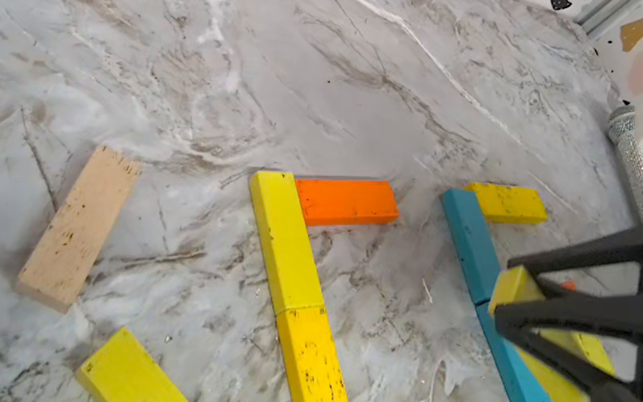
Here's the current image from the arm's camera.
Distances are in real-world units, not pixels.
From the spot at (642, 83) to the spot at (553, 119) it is 28 centimetres.
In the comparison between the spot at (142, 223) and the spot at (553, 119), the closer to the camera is the spot at (142, 223).
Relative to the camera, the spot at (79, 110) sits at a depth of 33 centimetres.
